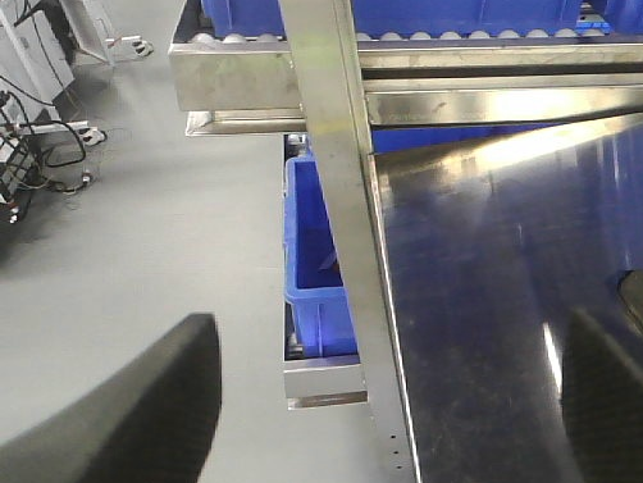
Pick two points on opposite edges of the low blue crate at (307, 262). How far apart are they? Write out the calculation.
Real size ≈ 34.4 cm
Opposite edges: (285, 168), (329, 355)
Size in pixels = √((329 - 285)² + (355 - 168)²) = 192 px
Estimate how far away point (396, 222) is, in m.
0.596
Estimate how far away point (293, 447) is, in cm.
127.7
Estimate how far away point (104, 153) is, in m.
2.211
